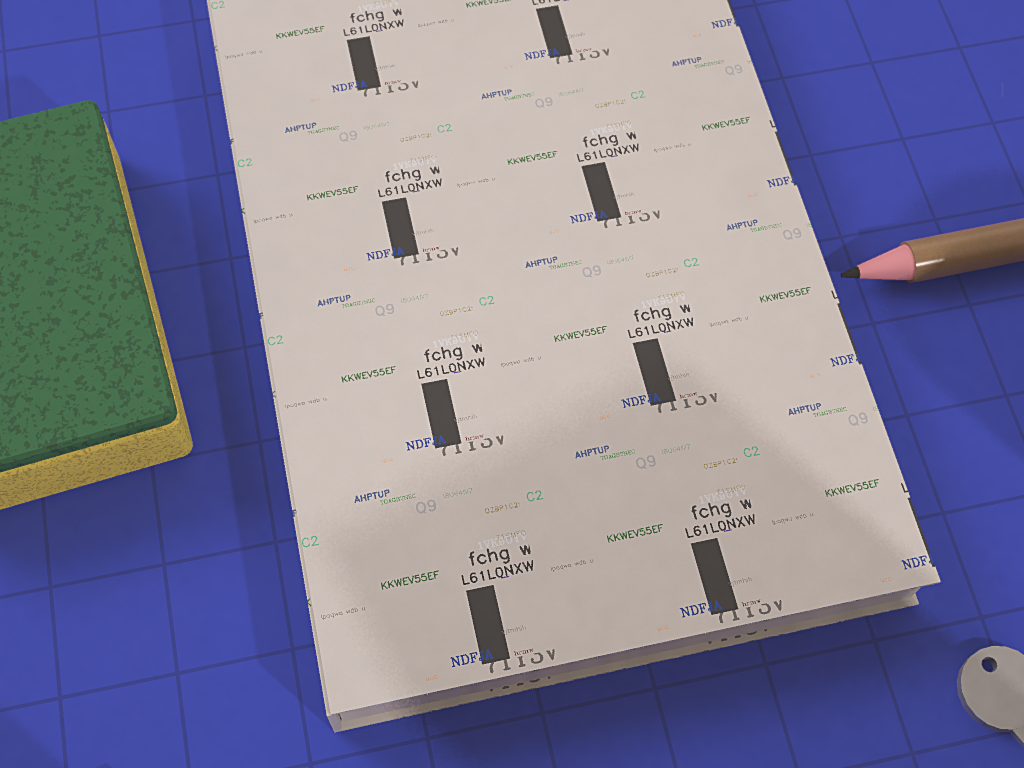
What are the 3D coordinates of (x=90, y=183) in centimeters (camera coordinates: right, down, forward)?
(-11.5, -5.5, 38.4)

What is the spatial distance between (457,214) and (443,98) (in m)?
0.039

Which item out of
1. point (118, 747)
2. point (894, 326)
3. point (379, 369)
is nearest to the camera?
point (118, 747)

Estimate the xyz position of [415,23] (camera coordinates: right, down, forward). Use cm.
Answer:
(-2.9, -10.7, 42.0)

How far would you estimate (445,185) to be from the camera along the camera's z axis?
1.299 ft

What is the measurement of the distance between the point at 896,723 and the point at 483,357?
5.52 inches

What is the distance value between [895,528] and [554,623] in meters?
0.090

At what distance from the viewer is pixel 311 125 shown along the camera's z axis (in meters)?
0.403

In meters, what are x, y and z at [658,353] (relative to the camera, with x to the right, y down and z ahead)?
(0.039, -0.008, 0.375)

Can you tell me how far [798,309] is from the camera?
0.381 m

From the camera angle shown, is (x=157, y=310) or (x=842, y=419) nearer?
(x=842, y=419)

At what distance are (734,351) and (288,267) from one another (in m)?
0.122

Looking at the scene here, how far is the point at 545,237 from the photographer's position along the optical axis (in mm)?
389

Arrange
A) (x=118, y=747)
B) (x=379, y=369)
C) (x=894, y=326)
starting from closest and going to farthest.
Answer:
(x=118, y=747) → (x=379, y=369) → (x=894, y=326)

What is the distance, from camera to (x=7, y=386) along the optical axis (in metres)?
0.358

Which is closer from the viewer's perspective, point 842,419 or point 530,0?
point 842,419

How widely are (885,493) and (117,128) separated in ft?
0.812

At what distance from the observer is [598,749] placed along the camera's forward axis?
35.1 centimetres

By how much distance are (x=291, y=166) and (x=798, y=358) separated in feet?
0.492

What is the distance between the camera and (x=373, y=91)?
0.409 metres

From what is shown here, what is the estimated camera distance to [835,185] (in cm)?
42.2

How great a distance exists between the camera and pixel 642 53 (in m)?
0.417
